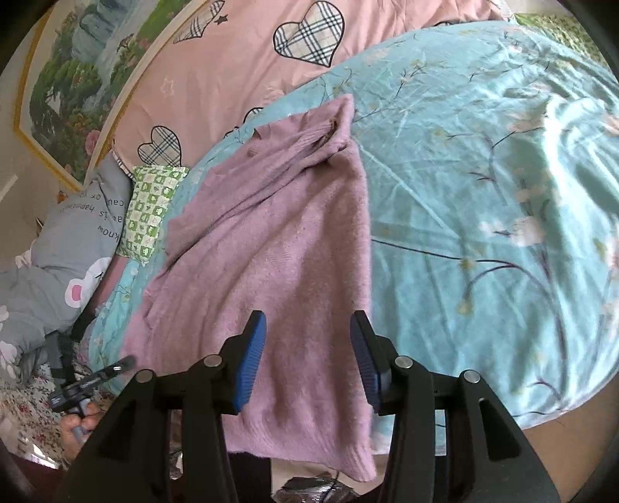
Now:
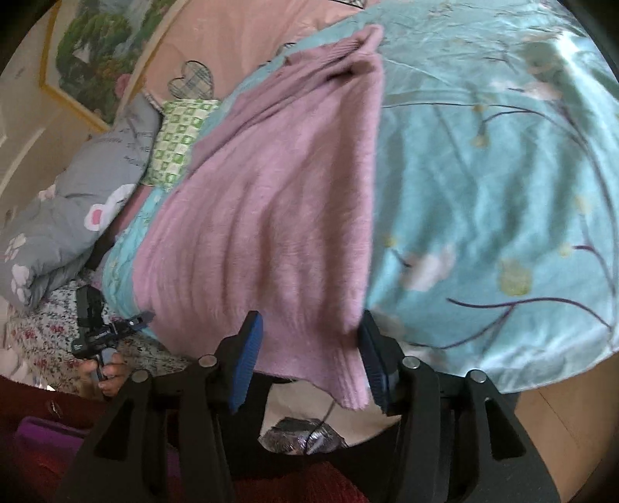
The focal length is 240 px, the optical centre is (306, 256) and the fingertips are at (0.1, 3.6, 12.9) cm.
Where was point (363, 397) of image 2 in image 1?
[371, 470]
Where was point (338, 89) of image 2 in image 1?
[319, 193]
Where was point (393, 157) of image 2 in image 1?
[389, 315]
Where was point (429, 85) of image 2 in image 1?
[419, 221]
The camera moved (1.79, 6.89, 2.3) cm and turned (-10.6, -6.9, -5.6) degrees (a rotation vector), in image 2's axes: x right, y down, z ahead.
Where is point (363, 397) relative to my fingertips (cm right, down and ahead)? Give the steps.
In image 1: (371, 470)
Lens distortion: too large to triangulate
Estimated depth ≈ 11.4 cm
Right of the camera ≈ 3.1 cm
Down from the camera ≈ 7.8 cm
Offset = (right, down, depth) − fingertips = (3.1, 7.8, 11.4) − (0.1, 3.6, 12.9) = (3.0, 4.2, -1.5) cm
Is that point where the fingertips would close? no
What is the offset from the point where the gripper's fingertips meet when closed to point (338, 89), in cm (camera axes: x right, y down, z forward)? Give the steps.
In image 1: (319, 193)
Lens distortion: too large to triangulate
Estimated depth ≈ 20.8 cm
Right of the camera ≈ 3.4 cm
Down from the camera ≈ -17.9 cm
Offset = (right, down, depth) − fingertips = (3.4, -17.9, 20.8) − (0.1, 3.6, 12.9) = (3.3, -21.5, 7.9) cm
Is that point where the fingertips would close? no
